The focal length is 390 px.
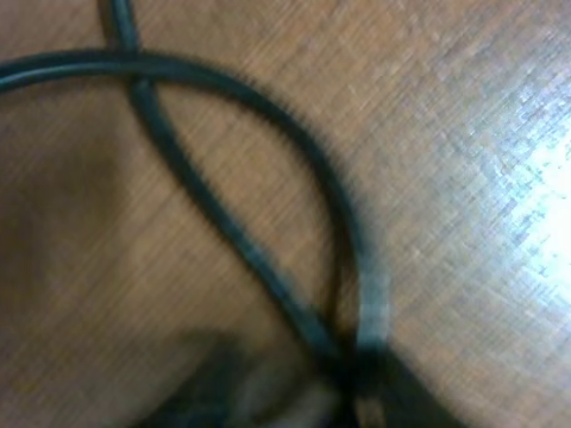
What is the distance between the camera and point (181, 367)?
10.0 cm

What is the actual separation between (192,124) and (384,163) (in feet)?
0.158

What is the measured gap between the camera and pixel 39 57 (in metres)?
0.098

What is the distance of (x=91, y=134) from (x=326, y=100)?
2.33 inches

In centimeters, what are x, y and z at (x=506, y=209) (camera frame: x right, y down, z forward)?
(5.4, -0.1, 9.1)

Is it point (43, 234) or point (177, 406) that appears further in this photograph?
point (43, 234)

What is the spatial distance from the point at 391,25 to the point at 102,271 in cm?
9.4

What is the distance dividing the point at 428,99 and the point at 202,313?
0.253 feet

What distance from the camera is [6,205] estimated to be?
0.332ft

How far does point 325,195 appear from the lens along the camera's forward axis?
0.094 meters

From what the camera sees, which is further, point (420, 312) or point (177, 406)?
point (420, 312)

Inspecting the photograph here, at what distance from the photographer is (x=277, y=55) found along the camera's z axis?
9.4 centimetres

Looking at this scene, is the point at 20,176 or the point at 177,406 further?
the point at 20,176

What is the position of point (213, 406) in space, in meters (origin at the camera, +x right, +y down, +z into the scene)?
(-0.012, 0.033, 0.068)

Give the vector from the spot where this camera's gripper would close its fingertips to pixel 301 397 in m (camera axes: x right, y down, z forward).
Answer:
(-0.001, 0.011, 0.001)

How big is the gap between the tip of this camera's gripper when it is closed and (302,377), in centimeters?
0.6

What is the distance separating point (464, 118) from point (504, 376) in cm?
6.5

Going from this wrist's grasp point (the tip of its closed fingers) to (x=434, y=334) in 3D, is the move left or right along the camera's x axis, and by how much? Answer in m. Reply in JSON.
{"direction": "right", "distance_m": 0.032}

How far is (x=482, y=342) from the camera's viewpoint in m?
0.094

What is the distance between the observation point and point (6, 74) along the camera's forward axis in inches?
3.87

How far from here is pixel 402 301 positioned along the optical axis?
95 mm

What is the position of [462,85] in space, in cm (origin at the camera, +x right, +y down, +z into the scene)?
(4.3, -3.1, 9.1)

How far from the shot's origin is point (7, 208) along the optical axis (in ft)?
0.332
